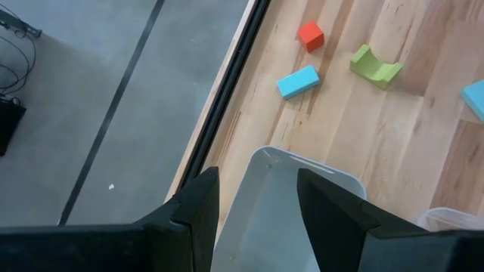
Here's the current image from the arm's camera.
Of the lime green block at pixel <379, 72> or the cyan block at pixel <301, 80>, which one would someone be wrong to call the one on the right in this photo?
Answer: the cyan block
Sweeping your gaze up the frame from its lower edge, which would you notice first, the red cube at pixel <310, 33> or the cyan block at pixel <301, 80>?
Answer: the cyan block
